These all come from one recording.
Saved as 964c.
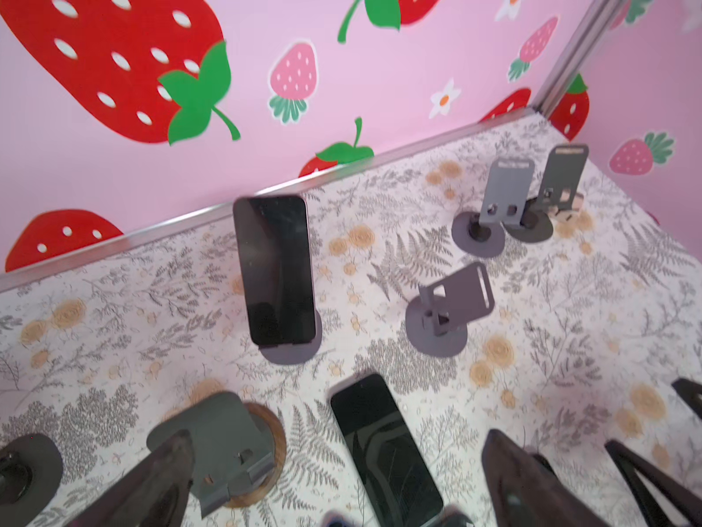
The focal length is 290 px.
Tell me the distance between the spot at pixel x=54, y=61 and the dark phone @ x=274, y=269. about 28.0 centimeters
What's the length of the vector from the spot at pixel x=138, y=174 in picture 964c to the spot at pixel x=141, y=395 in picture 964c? about 26.7 centimeters
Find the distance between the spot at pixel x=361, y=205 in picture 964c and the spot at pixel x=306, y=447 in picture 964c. about 33.3 centimeters
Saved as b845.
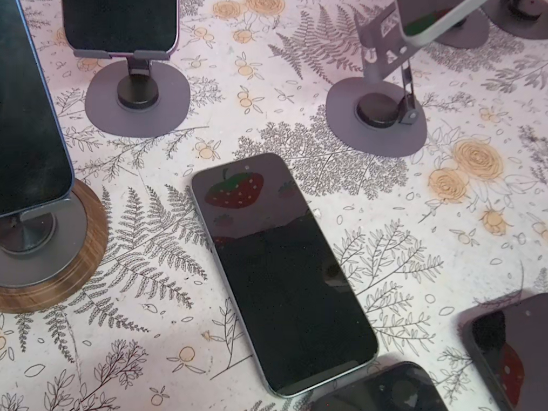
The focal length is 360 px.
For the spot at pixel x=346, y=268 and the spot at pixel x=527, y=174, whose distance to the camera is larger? the spot at pixel x=527, y=174
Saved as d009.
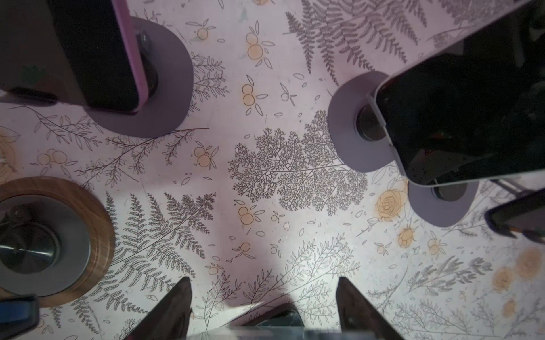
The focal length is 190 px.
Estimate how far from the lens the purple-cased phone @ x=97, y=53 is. about 7.5 centimeters
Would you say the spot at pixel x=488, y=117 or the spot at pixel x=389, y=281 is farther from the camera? the spot at pixel x=389, y=281
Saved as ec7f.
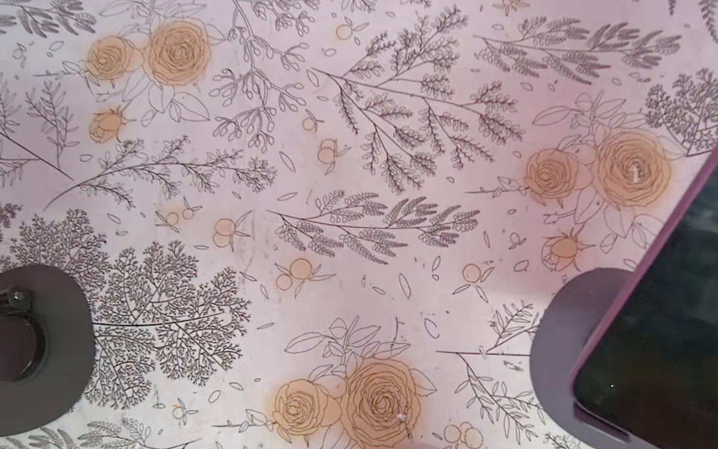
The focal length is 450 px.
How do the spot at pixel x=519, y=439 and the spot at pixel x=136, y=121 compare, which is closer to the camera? the spot at pixel x=519, y=439
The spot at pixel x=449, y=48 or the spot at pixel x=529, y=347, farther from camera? the spot at pixel x=449, y=48
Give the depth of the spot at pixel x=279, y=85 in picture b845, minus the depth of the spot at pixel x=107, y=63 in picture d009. 24.9 centimeters
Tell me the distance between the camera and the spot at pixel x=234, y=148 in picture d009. about 16.3 centimeters
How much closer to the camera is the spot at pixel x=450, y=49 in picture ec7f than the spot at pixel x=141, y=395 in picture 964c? 6.8 centimeters
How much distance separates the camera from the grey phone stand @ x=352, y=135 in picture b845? about 31.1 centimeters
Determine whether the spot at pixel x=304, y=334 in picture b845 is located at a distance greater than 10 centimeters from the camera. yes
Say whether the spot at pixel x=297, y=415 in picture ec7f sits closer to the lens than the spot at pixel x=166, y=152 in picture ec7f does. yes
